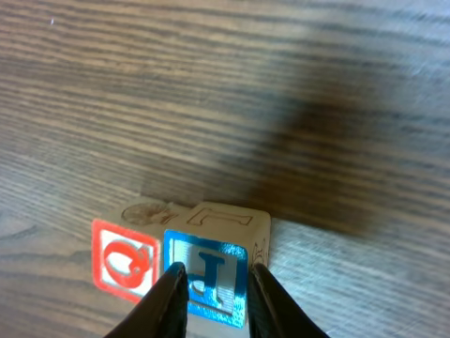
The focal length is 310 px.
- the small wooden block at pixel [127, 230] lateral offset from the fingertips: Left by 3.1 centimeters.
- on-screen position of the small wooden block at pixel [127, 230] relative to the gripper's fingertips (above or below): Above.
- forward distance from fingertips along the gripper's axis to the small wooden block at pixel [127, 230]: 1.6 centimeters.
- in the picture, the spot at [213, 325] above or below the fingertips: Below.
